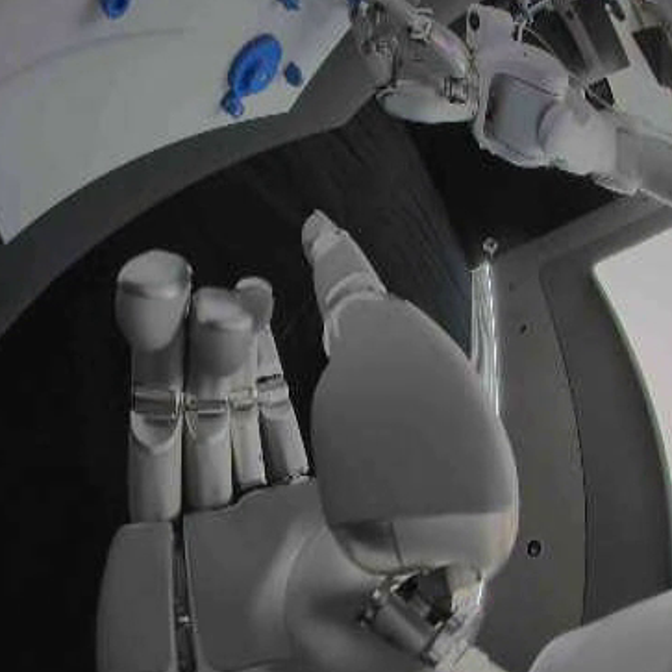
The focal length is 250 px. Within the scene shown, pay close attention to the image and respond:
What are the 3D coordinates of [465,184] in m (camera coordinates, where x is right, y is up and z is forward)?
(1.538, 1.401, 2.517)

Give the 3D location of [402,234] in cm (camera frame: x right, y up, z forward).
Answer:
(44.0, 52.8, 155.3)

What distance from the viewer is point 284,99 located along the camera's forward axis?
0.971 feet

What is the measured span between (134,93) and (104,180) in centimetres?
8.4

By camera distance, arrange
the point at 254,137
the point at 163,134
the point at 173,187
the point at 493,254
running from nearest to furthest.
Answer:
the point at 163,134 < the point at 173,187 < the point at 254,137 < the point at 493,254

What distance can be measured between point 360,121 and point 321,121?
3.826 feet

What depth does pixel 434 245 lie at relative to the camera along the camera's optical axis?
2009 mm

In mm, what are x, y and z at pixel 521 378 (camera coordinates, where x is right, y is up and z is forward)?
(1486, -267, 1692)

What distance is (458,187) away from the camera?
2.562m

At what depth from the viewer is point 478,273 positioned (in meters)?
2.730

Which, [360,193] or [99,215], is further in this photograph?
[360,193]

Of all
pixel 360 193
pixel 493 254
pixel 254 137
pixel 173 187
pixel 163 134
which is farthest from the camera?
pixel 493 254

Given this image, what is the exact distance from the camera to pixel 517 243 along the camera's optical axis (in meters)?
2.551

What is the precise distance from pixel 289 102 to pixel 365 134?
1.397 metres

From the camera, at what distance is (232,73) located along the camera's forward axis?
0.168 meters

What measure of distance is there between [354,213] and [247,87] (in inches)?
40.72

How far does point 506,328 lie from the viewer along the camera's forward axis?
2.047 meters

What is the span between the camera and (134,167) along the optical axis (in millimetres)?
172

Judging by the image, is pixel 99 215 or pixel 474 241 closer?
pixel 99 215

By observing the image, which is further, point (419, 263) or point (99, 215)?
point (419, 263)

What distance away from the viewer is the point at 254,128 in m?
0.324

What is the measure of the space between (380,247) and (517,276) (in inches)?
79.20

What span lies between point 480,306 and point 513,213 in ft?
3.514
